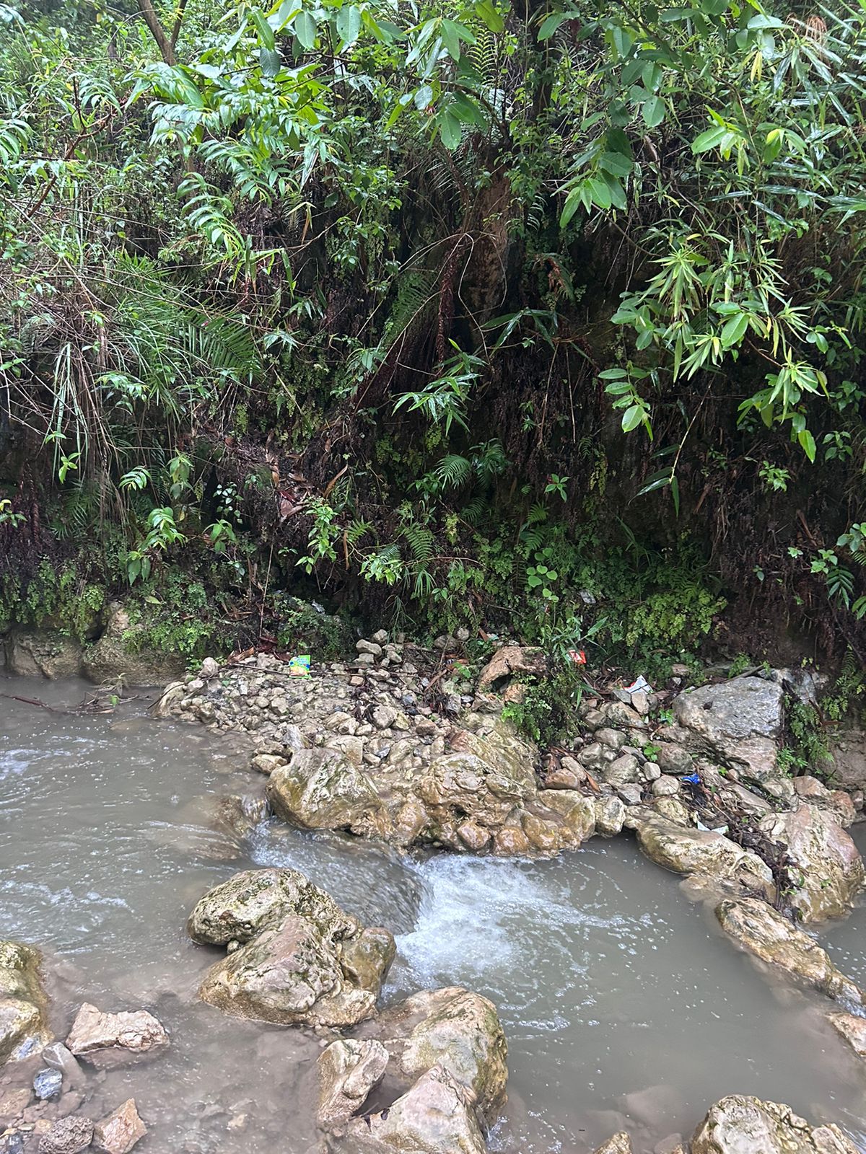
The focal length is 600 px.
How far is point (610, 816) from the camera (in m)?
3.51
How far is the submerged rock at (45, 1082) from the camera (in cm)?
174.7
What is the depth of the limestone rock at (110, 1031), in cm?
191.3
